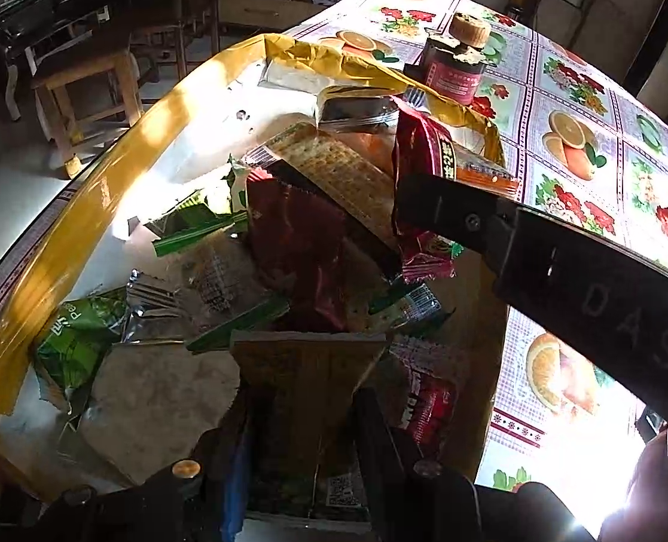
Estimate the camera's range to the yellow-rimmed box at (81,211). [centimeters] 13.2 cm
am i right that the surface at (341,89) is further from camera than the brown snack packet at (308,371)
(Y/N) Y
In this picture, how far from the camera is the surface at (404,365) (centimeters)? 14.3 cm
